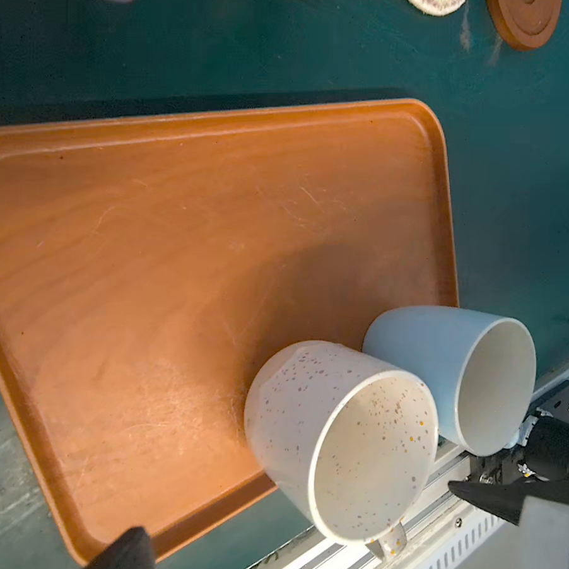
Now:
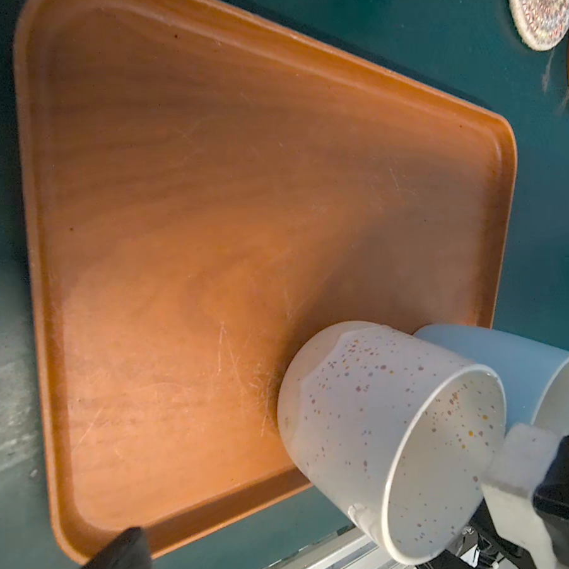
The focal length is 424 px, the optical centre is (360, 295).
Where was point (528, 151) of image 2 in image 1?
[465, 113]
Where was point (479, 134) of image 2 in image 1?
[395, 120]
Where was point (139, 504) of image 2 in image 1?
[143, 520]
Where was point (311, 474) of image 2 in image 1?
[273, 473]
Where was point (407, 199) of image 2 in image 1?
[330, 207]
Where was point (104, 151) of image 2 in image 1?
[29, 268]
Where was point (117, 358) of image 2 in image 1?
[89, 417]
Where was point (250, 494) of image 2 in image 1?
[241, 494]
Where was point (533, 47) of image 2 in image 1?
[438, 14]
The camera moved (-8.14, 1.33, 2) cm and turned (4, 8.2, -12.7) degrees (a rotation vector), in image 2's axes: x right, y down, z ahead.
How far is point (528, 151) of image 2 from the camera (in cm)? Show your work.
Same point in image 1: (465, 113)
Lens distortion: small, but non-square pixels can throw off triangulation
Depth by eye ≈ 36.3 cm
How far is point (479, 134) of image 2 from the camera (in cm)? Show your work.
Same point in image 1: (395, 120)
Lens distortion: small, but non-square pixels can throw off triangulation
Depth by eye ≈ 30.4 cm
